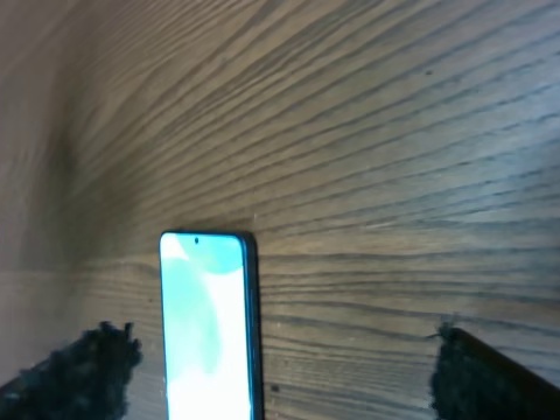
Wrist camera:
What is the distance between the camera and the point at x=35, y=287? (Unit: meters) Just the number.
0.381
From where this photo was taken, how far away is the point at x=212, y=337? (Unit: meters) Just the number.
0.208
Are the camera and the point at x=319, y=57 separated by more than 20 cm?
No.
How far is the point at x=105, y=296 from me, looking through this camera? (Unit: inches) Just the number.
11.6
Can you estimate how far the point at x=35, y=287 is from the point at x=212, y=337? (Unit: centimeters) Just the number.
27.0
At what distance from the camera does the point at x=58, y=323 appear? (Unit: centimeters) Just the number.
34.9
